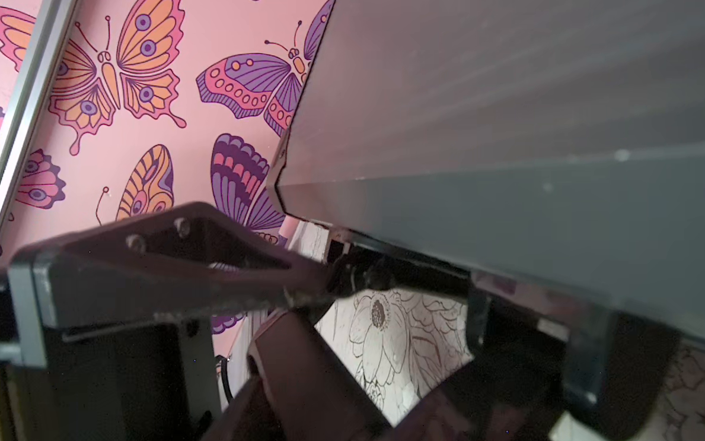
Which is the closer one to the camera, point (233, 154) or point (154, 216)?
point (154, 216)

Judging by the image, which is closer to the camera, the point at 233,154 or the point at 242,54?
the point at 242,54

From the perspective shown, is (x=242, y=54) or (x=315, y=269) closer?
(x=315, y=269)

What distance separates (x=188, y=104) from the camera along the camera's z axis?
60.8 cm

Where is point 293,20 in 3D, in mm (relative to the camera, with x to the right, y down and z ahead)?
(-90, -291, 598)

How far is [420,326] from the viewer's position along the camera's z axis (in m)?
0.240

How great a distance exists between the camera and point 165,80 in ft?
1.939

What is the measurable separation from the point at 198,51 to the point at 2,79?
10.10 inches

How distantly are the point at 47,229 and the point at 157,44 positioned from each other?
308 mm

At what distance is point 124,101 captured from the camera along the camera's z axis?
0.590 m

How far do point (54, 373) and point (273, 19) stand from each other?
0.571 meters

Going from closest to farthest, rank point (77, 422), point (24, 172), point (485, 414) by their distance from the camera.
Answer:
point (485, 414), point (77, 422), point (24, 172)

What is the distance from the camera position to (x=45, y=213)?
0.620 metres

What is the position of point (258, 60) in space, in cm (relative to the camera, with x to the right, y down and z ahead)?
(-14.4, -23.4, 60.7)

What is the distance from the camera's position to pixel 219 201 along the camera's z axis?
668mm

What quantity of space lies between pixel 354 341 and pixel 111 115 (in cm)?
50.8

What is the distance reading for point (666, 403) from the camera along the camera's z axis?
116mm

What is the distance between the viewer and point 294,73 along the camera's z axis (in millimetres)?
624

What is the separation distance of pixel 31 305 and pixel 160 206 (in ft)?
1.870

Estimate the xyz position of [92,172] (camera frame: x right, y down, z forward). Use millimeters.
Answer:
(-387, -70, 614)

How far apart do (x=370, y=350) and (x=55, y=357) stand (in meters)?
0.193

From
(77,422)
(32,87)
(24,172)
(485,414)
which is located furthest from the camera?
(24,172)

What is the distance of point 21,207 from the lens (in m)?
0.610
